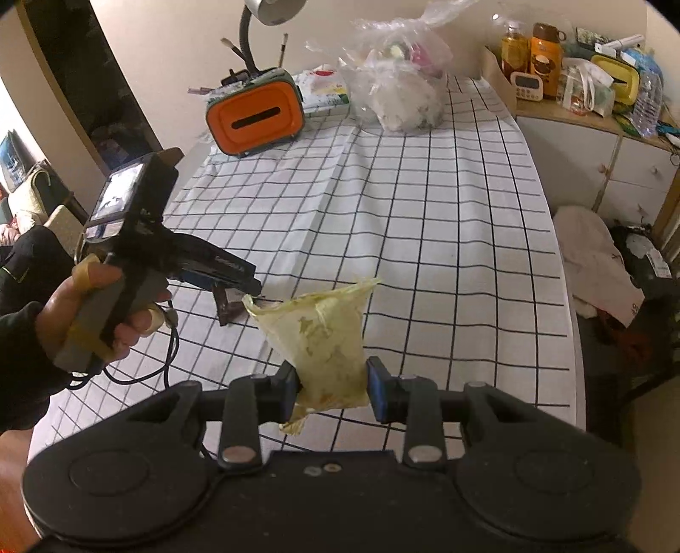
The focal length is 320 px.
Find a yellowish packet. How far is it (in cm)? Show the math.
Location: (315, 331)
Endpoints: (311, 293), (326, 409)
Size in the image = sqrt((326 - 311)^2 + (409 - 293)^2) = 117 px
True size: about 5.0 cm
Distance = focal length * true size / size in the image = 320 * 5.0 / 117 = 13.7 cm
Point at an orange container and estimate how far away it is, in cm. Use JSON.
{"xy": [263, 114], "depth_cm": 53.9}
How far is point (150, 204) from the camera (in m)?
0.235
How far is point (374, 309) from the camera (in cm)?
34.0
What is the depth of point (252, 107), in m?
0.523
